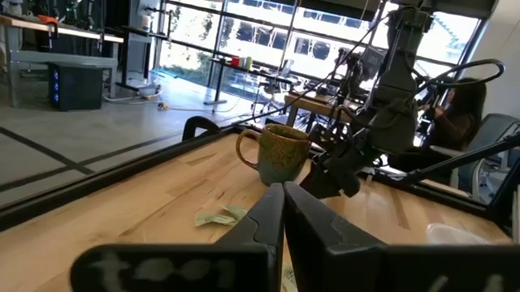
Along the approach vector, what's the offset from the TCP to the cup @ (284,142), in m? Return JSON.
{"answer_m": 0.374}

